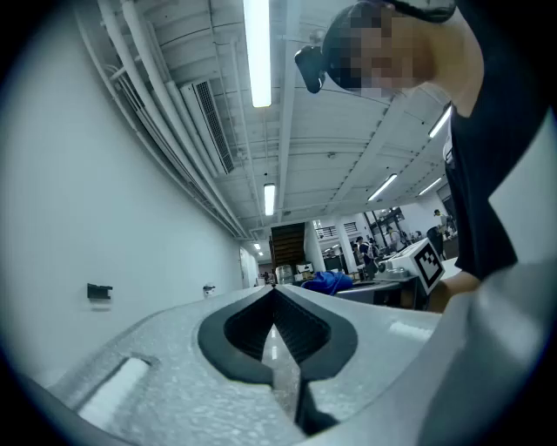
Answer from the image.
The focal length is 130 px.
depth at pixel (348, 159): 2277 mm
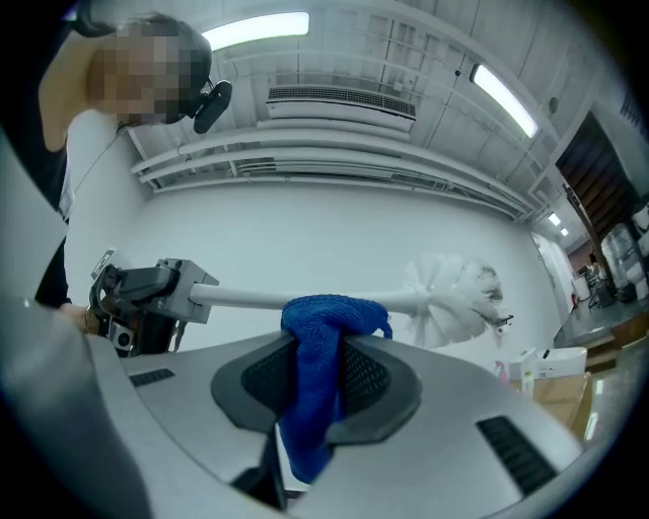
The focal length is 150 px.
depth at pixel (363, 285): 1016 mm
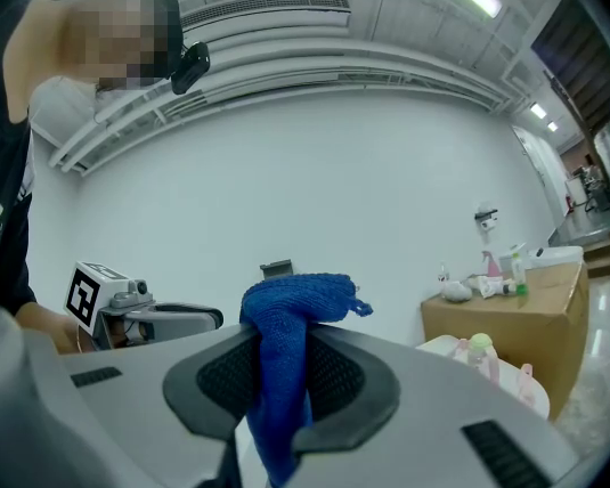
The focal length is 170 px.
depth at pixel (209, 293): 945 mm
